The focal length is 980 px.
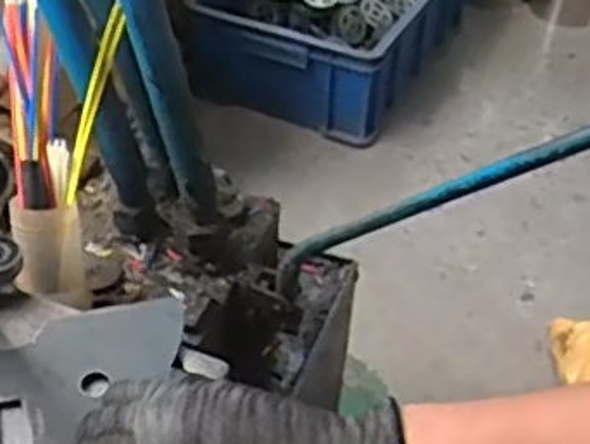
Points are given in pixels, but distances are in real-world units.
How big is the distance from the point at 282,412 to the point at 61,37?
0.311m

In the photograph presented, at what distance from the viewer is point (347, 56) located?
136.5 cm

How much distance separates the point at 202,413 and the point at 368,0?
114.6cm

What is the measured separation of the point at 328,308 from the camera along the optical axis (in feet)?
2.763

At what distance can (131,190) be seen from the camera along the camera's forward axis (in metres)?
0.702

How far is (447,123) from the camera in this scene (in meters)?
1.499

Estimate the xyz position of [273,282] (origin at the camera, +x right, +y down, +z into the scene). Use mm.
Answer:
(-16, 44, 724)

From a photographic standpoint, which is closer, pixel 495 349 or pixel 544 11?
pixel 495 349

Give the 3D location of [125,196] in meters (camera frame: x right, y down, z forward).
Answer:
(-0.122, -0.019, 0.706)

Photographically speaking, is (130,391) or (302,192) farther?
(302,192)

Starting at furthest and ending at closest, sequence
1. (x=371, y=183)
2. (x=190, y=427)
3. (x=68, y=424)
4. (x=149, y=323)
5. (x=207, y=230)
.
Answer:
1. (x=371, y=183)
2. (x=207, y=230)
3. (x=149, y=323)
4. (x=68, y=424)
5. (x=190, y=427)

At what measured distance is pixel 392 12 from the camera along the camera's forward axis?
1.504 metres

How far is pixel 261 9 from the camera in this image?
144.5 centimetres

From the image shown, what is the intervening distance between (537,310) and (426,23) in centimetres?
53.5

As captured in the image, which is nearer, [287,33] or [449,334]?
[449,334]

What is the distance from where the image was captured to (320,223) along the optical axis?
1340mm

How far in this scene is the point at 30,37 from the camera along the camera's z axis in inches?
25.38

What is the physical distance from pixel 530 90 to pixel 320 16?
37.0 centimetres

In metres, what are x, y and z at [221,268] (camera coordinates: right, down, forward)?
(-0.054, 0.034, 0.719)

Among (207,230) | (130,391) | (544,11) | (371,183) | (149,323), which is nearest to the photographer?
(130,391)

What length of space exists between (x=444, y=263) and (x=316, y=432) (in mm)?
876

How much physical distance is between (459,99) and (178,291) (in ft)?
3.069

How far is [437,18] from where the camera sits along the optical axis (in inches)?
62.22
